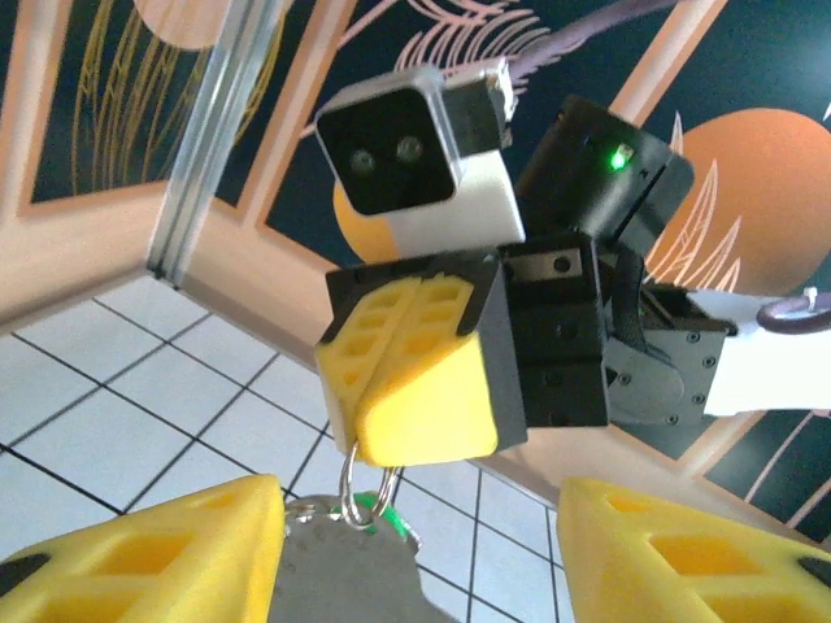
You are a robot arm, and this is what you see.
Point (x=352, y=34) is 37.0 centimetres above the work surface.
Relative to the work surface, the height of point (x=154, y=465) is 0.0 centimetres.
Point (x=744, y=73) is 53.8 centimetres above the work surface.
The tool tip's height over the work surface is 31.3 centimetres.
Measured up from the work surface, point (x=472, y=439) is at 30.6 centimetres.
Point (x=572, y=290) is 33.9 centimetres above the work surface.
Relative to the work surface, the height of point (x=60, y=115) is 19.7 centimetres.
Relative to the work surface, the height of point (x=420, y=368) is 31.7 centimetres.
